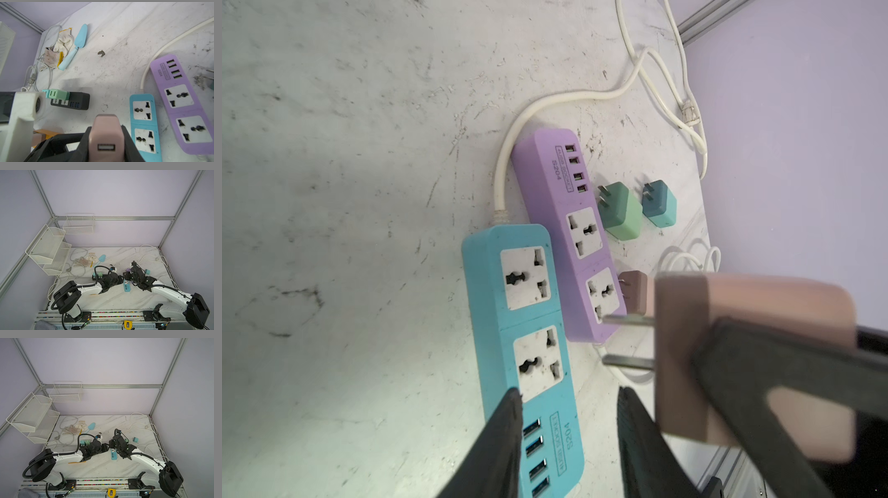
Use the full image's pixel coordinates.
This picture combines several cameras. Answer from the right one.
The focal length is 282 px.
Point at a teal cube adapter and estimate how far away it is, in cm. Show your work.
Position in the image: (660, 206)
Edges: (656, 180), (662, 227)
Size in the image = √((662 − 656)² + (227 − 180)²) = 47 px
Actual size ≈ 5.7 cm
Depth = focal length × actual size / size in the image = 282 × 5.7 / 47 = 34.2 cm
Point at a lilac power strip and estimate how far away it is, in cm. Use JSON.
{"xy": [571, 232], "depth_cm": 21.0}
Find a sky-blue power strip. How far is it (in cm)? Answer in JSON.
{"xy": [523, 319], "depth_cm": 16.9}
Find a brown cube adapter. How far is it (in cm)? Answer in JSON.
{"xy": [634, 293], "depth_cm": 27.7}
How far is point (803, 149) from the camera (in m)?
0.492
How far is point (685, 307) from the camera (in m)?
0.073
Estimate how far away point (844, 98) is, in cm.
45.9
